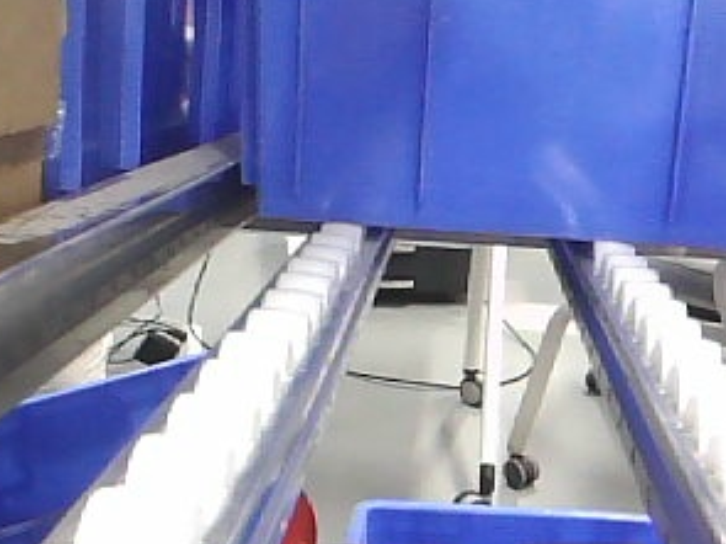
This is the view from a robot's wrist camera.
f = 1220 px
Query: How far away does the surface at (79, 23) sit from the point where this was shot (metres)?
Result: 0.668
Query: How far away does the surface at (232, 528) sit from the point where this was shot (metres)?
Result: 0.309
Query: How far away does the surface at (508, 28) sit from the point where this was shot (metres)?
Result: 0.644
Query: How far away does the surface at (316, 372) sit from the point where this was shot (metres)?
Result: 0.437
